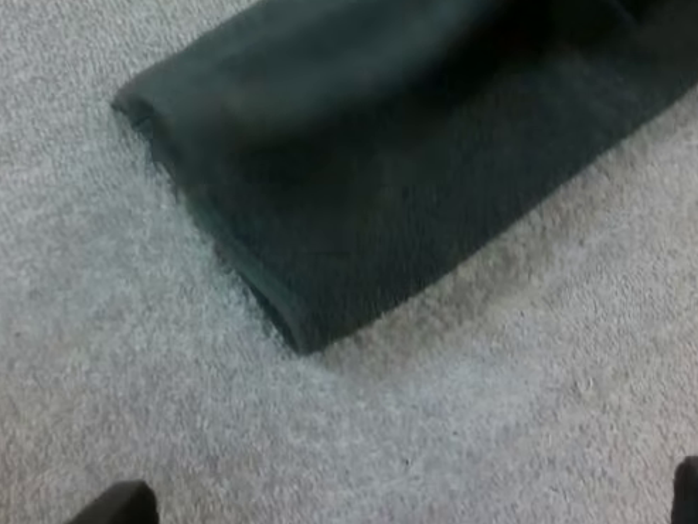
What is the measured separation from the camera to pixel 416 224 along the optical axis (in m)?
0.33

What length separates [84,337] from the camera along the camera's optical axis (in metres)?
0.30

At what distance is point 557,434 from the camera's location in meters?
0.33

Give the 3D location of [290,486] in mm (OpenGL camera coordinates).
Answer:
(-20, -78, -300)

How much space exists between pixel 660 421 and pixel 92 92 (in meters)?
0.25

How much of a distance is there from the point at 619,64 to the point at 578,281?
95mm

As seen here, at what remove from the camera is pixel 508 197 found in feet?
1.11

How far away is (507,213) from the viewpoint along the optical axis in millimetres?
336

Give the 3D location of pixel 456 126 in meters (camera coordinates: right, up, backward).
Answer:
(0.042, 0.053, -0.338)

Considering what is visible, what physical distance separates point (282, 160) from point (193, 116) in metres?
0.04

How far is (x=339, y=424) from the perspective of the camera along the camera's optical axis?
1.009 ft

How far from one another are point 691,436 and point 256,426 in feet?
0.56

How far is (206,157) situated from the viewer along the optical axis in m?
0.31

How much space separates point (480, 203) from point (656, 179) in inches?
3.11

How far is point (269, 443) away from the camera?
301mm

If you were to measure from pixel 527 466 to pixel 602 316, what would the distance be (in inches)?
2.61

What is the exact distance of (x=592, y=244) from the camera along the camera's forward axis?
34.2 centimetres

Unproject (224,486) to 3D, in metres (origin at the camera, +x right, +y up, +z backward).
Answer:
(-0.042, -0.076, -0.296)
